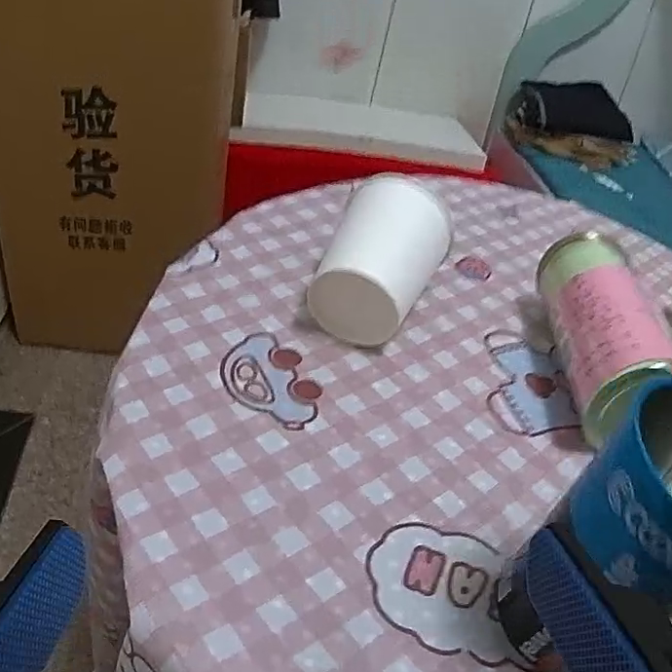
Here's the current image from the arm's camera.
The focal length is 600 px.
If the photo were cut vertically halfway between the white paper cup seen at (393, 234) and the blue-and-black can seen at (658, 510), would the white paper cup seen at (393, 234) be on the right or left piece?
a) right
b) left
b)
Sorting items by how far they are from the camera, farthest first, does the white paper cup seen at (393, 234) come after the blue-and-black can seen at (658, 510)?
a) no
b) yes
a)
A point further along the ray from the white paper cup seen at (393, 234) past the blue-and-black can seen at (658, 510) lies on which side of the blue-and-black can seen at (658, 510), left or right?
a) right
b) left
a)
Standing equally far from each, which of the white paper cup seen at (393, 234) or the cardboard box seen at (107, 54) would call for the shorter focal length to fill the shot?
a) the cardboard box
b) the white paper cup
a)
